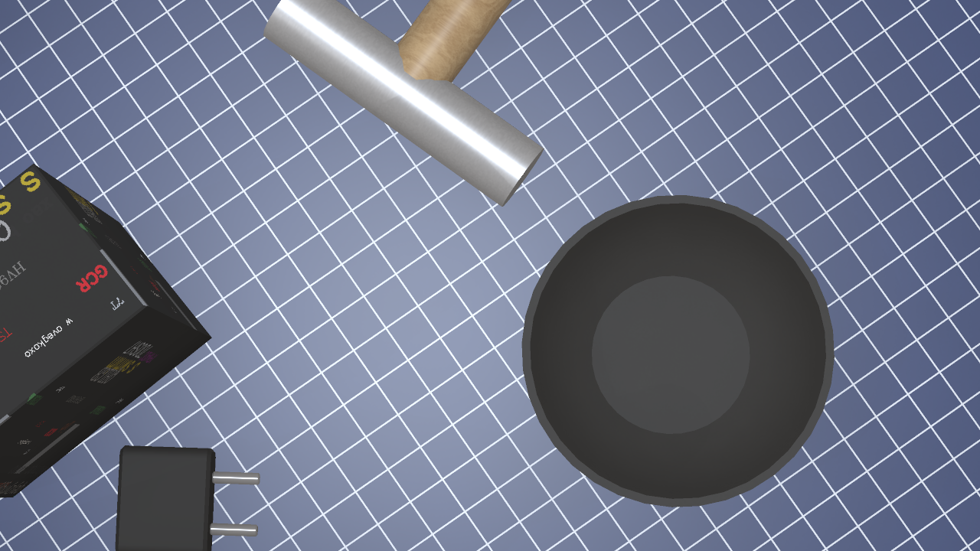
measured distance pixel (461, 539) to pixel (745, 235) (centimetres) ... 15.4
measured distance the bowl at pixel (677, 350) to the charger at pixel (172, 499) (centimetres) ... 19.5
measured distance pixel (793, 415) to pixel (57, 342) (centimetres) ... 28.0
